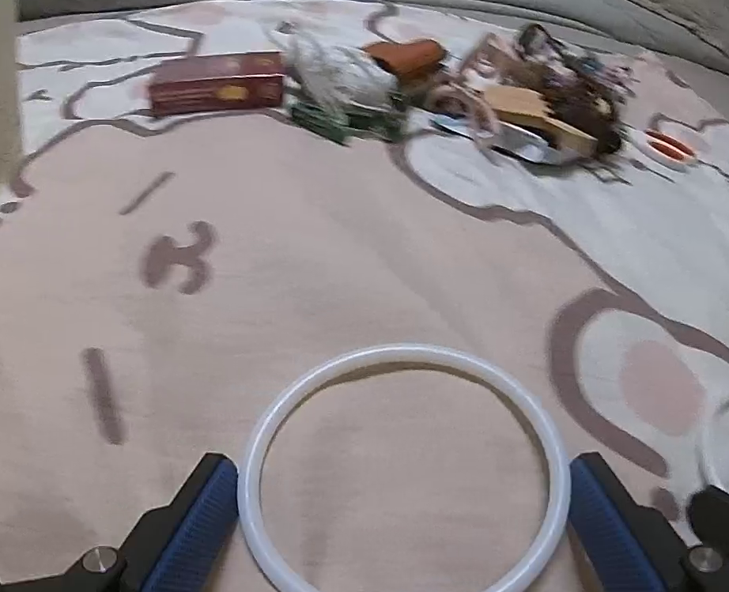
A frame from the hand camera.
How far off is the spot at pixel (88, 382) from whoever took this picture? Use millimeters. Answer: 131mm.
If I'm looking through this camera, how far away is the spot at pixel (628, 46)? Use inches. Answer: 28.5in.
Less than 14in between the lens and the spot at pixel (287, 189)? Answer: Yes.
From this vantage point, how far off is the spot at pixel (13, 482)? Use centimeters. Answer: 10.3cm.
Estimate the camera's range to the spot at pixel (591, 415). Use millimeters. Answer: 141mm.
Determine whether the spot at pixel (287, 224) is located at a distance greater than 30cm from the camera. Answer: No.
